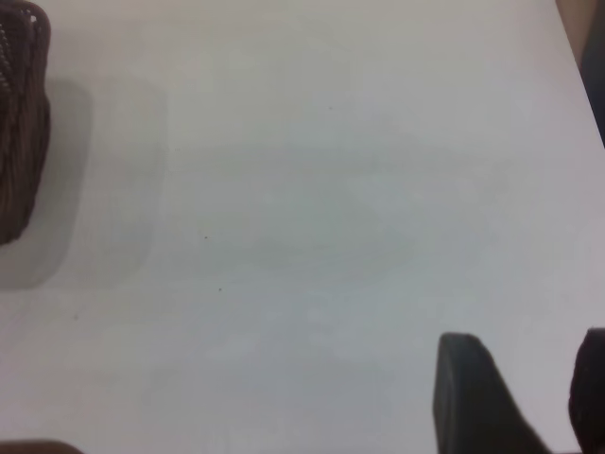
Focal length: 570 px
The distance between the camera and the point at (x=542, y=345) comes out to 0.426 m.
The point at (x=546, y=294) sits 0.444 m from the camera.
The image puts the point at (x=254, y=132) at a depth of 0.503 m.
